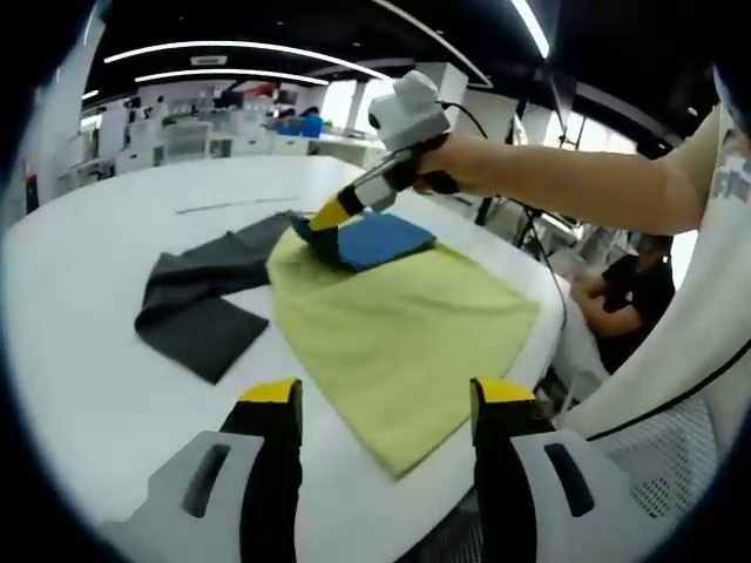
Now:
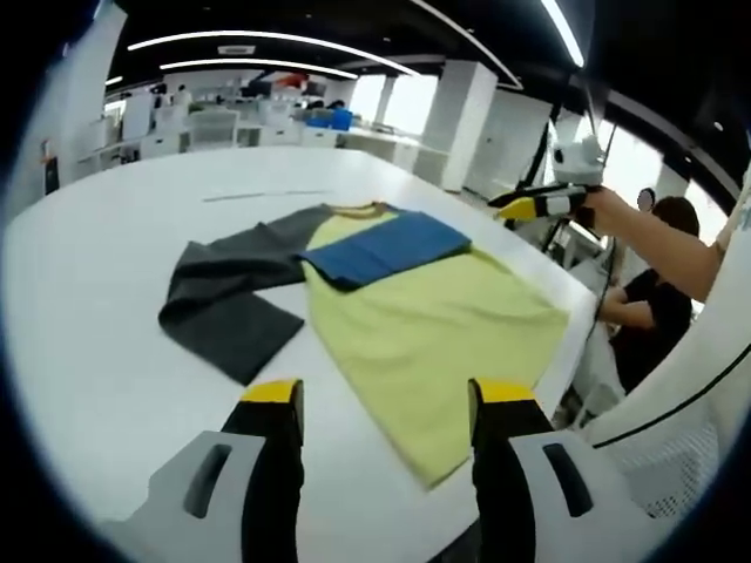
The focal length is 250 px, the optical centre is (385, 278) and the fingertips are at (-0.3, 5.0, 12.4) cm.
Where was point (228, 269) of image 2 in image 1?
[198, 276]
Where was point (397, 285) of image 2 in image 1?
[361, 283]
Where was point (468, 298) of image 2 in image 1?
[432, 293]
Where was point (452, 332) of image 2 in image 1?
[417, 326]
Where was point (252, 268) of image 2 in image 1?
[221, 274]
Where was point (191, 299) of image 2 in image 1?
[165, 306]
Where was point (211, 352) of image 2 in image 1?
[185, 356]
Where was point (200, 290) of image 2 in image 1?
[172, 297]
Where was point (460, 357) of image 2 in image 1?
[426, 350]
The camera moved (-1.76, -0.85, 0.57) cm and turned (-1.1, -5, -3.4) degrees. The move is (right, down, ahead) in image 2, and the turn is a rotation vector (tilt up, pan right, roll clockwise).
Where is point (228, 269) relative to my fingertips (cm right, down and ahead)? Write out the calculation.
In image 1: (198, 276)
Lens distortion: too large to triangulate
Depth ~ 23.2 cm
Right of the camera ~ -17.1 cm
Down from the camera ~ -1.0 cm
From the fingertips = (right, down, depth) - fingertips = (-17.1, -1.0, 23.2) - (-0.3, 5.0, 12.4) = (-16.8, -6.0, 10.8) cm
Between the fingers? no
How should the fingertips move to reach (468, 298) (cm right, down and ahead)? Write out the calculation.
In image 1: (432, 293)
Lens distortion: too large to triangulate
Depth ~ 31.6 cm
Right of the camera ~ 11.0 cm
Down from the camera ~ 2.7 cm
From the fingertips = (right, down, depth) - fingertips = (11.0, 2.7, 31.6) - (-0.3, 5.0, 12.4) = (11.3, -2.3, 19.2) cm
Between the fingers? no
